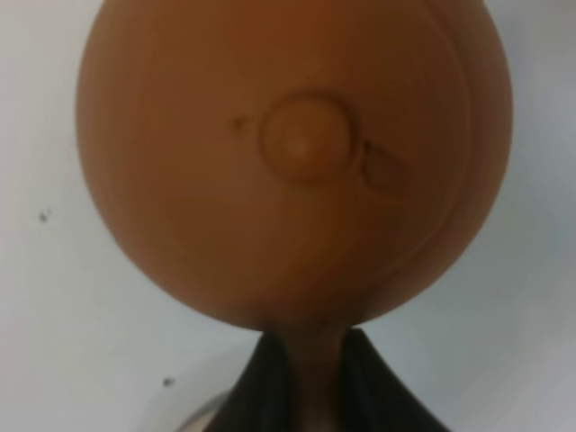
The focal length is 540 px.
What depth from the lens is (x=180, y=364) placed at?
0.206m

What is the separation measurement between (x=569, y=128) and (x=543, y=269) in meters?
0.062

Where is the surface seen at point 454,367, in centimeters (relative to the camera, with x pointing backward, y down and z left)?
(-24.2, 6.6, -7.5)

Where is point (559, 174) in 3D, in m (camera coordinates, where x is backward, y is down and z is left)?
(-0.227, -0.019, -0.113)

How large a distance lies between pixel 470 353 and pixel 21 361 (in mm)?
181

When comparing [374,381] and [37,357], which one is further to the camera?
[37,357]

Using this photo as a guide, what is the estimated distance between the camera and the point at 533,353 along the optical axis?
0.250 meters

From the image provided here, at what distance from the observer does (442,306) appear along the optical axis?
0.230 m

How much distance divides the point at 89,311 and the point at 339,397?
0.374 ft

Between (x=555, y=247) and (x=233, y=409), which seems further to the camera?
(x=555, y=247)

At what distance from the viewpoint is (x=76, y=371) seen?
19.4 cm

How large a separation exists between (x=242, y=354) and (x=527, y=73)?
15.3cm

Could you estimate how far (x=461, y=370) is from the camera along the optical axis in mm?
243

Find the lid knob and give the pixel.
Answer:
(305, 145)

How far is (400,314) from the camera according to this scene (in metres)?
0.225

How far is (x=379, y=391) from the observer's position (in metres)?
0.089

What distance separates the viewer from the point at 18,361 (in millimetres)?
187

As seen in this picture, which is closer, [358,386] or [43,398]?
[358,386]
